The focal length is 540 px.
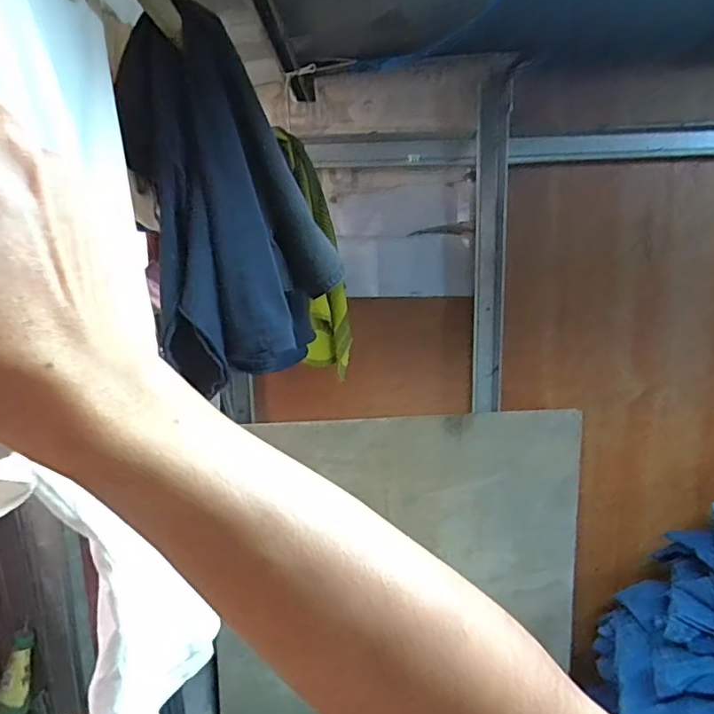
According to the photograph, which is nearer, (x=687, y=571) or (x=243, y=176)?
(x=243, y=176)

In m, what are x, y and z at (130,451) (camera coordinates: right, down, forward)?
(-0.071, 0.030, 0.170)

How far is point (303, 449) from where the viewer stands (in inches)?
53.63

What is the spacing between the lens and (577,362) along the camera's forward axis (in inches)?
59.60

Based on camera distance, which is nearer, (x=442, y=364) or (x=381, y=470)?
(x=381, y=470)

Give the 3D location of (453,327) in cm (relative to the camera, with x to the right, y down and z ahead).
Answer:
(25.9, -7.7, 144.7)

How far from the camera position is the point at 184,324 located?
496 millimetres

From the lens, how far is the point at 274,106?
1328 mm

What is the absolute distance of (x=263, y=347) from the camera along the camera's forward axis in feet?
1.634

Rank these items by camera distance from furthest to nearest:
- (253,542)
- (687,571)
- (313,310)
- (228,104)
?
(687,571) > (313,310) > (228,104) > (253,542)

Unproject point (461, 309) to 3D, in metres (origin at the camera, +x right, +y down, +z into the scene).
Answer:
(0.278, -0.126, 1.435)

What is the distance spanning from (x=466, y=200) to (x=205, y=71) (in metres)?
0.978

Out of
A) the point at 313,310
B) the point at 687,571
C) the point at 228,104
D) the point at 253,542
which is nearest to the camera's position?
the point at 253,542

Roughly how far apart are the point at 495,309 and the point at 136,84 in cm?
107.7

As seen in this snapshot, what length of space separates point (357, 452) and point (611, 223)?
2.798 ft

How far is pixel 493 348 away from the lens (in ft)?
4.748

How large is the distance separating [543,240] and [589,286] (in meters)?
0.170

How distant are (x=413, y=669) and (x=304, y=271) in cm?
43.5

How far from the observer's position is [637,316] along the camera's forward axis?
1.367 m

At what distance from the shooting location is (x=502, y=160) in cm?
134.0

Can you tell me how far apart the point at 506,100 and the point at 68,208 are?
51.63 inches

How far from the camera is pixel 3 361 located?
0.528 ft

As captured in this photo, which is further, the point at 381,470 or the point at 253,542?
the point at 381,470
